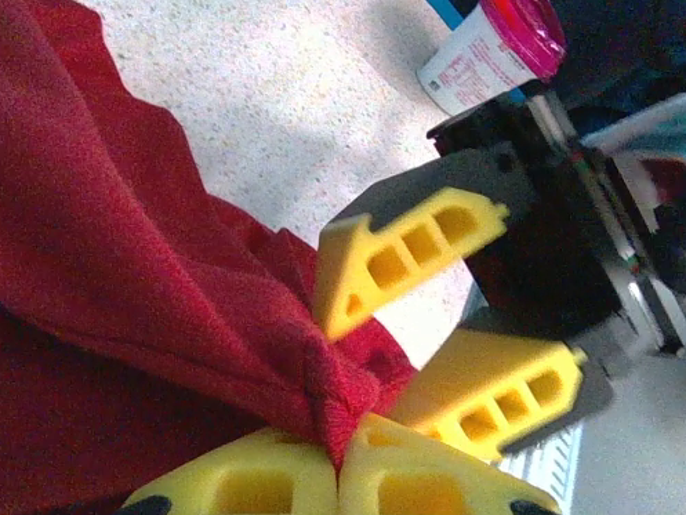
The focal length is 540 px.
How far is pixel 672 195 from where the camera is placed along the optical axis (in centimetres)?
11.9

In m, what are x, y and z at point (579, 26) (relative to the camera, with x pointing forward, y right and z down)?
(0.619, 0.274, -0.267)

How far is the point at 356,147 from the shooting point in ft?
1.35

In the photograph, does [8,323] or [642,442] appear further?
[642,442]

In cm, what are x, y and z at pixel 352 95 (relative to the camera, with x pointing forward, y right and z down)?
(43.5, 0.8, -13.2)

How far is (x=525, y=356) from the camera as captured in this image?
166mm

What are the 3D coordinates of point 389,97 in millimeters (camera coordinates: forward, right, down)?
(469, 41, -140)

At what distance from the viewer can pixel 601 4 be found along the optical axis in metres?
0.60

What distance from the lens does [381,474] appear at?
0.07m

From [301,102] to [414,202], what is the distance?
0.857ft

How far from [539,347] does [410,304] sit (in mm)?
216

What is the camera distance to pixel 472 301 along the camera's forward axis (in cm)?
43.1

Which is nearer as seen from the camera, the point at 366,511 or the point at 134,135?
the point at 366,511

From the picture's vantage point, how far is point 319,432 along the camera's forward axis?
0.08 m

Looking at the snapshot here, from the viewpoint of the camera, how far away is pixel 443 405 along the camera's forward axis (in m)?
0.17

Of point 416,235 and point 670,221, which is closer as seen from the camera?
point 670,221

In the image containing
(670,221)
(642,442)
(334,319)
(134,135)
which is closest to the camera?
(670,221)

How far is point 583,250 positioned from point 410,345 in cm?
21.2

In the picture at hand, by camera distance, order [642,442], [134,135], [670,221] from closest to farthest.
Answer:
1. [670,221]
2. [134,135]
3. [642,442]

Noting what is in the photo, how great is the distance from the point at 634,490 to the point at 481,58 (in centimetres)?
40.5

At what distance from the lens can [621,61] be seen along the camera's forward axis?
625mm

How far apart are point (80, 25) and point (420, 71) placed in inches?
12.68

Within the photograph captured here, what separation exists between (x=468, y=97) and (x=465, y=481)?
47.5cm
